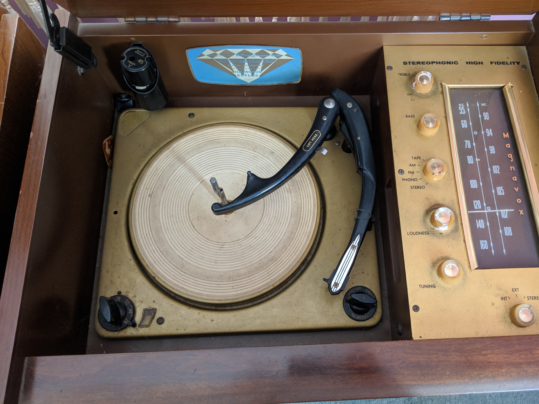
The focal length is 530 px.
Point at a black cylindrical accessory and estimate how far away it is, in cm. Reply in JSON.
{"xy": [143, 77], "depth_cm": 64.6}
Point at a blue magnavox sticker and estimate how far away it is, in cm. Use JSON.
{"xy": [245, 65], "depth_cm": 69.9}
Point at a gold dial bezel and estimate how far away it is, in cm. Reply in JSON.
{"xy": [526, 173], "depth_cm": 61.9}
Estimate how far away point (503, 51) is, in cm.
68.5
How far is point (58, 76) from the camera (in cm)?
58.4
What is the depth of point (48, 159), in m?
0.557
